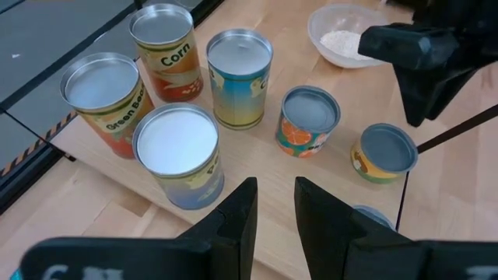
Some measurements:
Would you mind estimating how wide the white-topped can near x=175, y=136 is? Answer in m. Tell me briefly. For the white-topped can near x=175, y=136, the width is 0.062 m.
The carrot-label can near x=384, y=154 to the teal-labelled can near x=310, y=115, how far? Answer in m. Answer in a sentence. The segment joining the carrot-label can near x=384, y=154 and the teal-labelled can near x=310, y=115 has a length of 0.099 m.
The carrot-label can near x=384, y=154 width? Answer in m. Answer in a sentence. The span of the carrot-label can near x=384, y=154 from edge to edge is 0.072 m.
